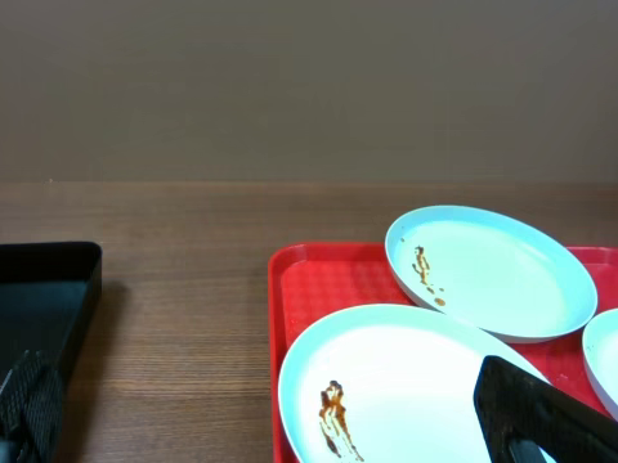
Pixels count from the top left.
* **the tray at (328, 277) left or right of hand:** right
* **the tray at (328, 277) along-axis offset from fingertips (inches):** 11
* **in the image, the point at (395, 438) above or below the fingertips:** below
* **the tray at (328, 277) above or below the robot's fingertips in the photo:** above
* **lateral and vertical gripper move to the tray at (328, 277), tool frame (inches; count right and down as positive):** (2, 6)
